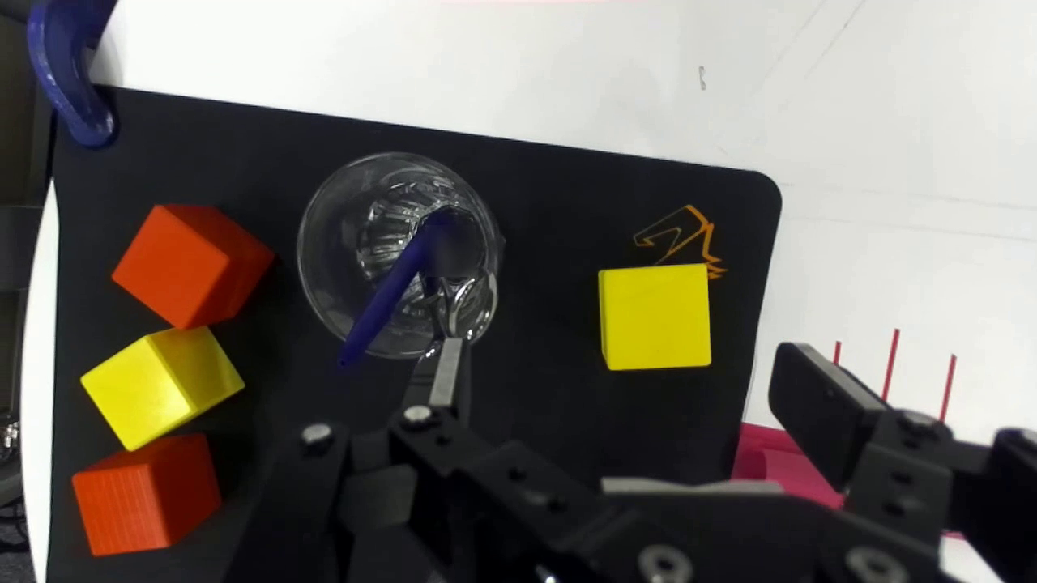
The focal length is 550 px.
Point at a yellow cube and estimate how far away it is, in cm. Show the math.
Location: (160, 383)
Edge pixels: (137, 341), (186, 421)
Span in the image = √((186 − 137)² + (421 − 341)²) = 94 px
Real span ≈ 5.1 cm
Distance = focal length × real span ÷ span in the image = 550 × 5.1 ÷ 94 = 29.8 cm
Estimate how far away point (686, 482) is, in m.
0.332
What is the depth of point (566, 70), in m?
0.312
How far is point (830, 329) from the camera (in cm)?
31.6
